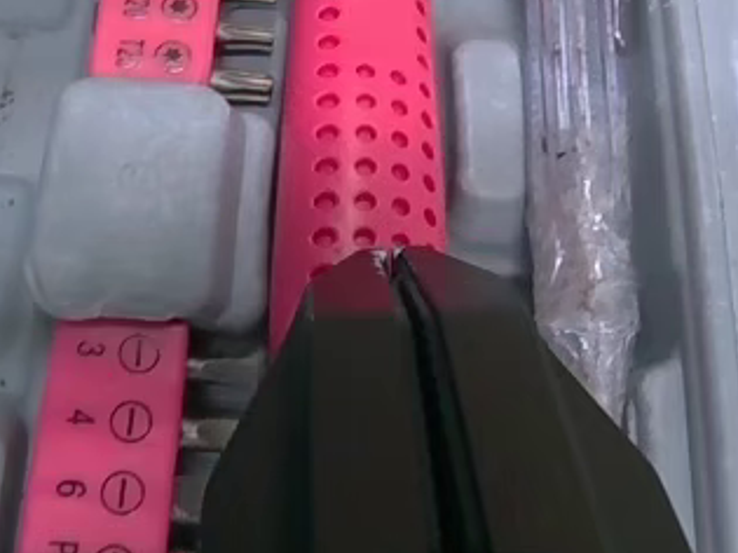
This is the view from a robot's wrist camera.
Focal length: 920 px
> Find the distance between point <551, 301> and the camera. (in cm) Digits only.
12.4
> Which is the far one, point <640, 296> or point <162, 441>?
point <640, 296>
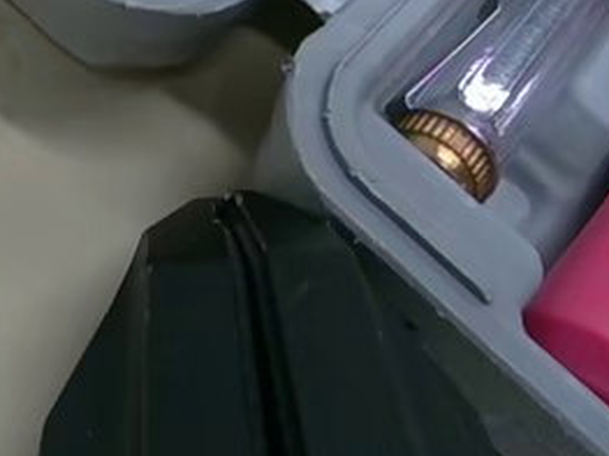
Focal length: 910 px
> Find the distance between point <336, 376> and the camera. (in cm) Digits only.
6.5
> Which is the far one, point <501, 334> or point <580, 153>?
point <580, 153>
